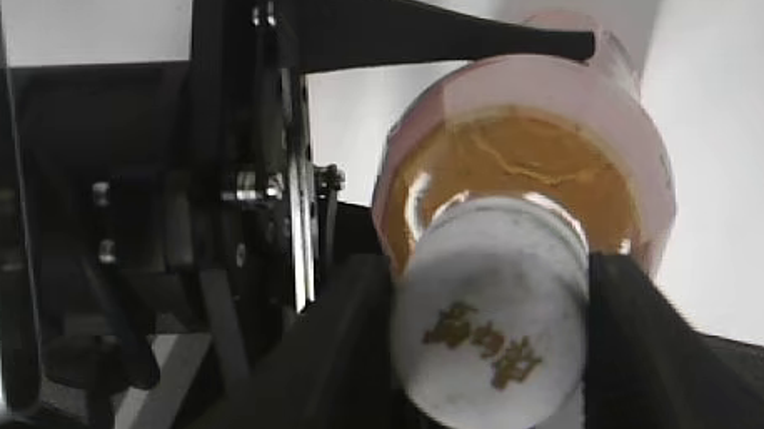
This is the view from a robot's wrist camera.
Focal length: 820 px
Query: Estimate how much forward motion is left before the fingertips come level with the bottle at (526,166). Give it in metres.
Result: approximately 0.033 metres
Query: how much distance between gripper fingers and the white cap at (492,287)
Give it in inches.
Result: approximately 0.4 inches
